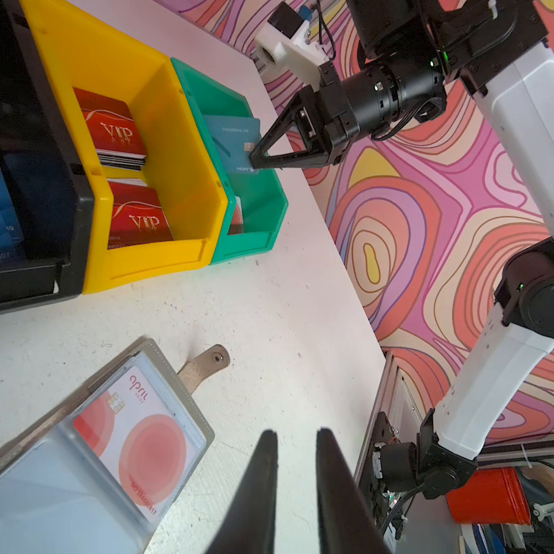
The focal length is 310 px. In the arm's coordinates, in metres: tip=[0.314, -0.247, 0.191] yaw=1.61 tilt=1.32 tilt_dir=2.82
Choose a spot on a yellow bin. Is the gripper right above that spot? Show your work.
Yellow bin: pixel (92, 58)
Where the gripper would land: (46, 494)
Error right in the picture ≈ -0.104 m (as if seen from straight overhead; perspective puts the point's pixel right of the landing spot)
Error up in the picture ≈ 0.263 m
Picture right, in the arm's axes = (cos(yaw), sin(yaw)) = (cos(1.61), sin(1.61)) = (-0.039, 0.999)
Picture up, in the arm's axes = (-sin(yaw), cos(yaw)) = (-0.999, -0.039)
Move = error right × picture right + error up × picture up = -0.104 × (-0.039, 0.999) + 0.263 × (-0.999, -0.039) = (-0.259, -0.114) m
New position = tip + move = (0.314, -0.247) + (-0.259, -0.114) = (0.055, -0.361) m
Length of the move = √((-0.259)² + (-0.114)²) = 0.283 m
Lined up (within 0.02 m)? 0.283 ≥ 0.02, so no
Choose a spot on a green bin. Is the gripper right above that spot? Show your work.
Green bin: pixel (212, 99)
Where the gripper would land: (46, 494)
Error right in the picture ≈ -0.008 m (as if seen from straight overhead; perspective puts the point's pixel right of the landing spot)
Error up in the picture ≈ 0.352 m
Picture right, in the arm's axes = (cos(yaw), sin(yaw)) = (cos(1.61), sin(1.61)) = (-0.039, 0.999)
Picture up, in the arm's axes = (-sin(yaw), cos(yaw)) = (-0.999, -0.039)
Move = error right × picture right + error up × picture up = -0.008 × (-0.039, 0.999) + 0.352 × (-0.999, -0.039) = (-0.351, -0.022) m
New position = tip + move = (0.314, -0.247) + (-0.351, -0.022) = (-0.037, -0.269) m
Length of the move = √((-0.351)² + (-0.022)²) = 0.352 m
Lined up (within 0.02 m)? 0.352 ≥ 0.02, so no
